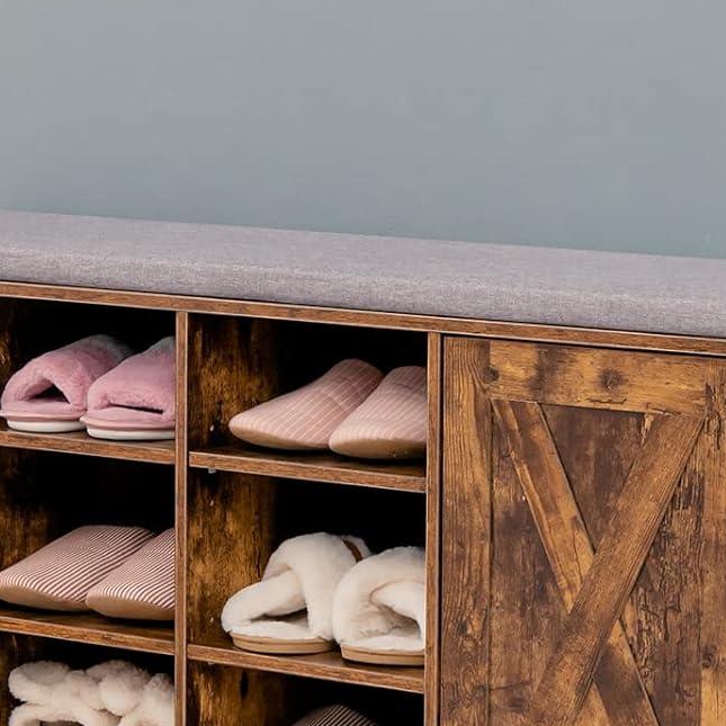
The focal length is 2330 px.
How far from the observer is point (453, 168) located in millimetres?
2779

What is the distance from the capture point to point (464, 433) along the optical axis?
7.85 ft

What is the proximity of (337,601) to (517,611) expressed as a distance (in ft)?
0.72

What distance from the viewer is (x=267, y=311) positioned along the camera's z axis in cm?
247

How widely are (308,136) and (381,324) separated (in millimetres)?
524

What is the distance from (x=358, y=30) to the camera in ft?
9.23

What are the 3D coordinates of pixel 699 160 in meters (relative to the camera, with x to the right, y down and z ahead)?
(0.38, -0.23, 2.64)

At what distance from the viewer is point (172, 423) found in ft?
8.53

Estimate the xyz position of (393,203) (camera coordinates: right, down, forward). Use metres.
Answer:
(0.04, -0.19, 2.82)

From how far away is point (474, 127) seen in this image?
2761 millimetres

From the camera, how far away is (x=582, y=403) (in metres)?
2.33

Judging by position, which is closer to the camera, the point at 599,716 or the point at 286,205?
the point at 599,716

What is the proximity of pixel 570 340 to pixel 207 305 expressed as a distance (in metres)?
0.42

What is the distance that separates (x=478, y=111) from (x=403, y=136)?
0.10 metres

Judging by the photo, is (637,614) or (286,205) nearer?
(637,614)

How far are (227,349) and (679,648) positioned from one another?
61 centimetres

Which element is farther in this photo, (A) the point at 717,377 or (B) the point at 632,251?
(B) the point at 632,251

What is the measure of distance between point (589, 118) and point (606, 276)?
329 mm

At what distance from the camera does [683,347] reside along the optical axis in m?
2.26

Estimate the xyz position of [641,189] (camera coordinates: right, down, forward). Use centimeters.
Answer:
(32, -20, 268)

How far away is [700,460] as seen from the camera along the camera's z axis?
2.27 meters
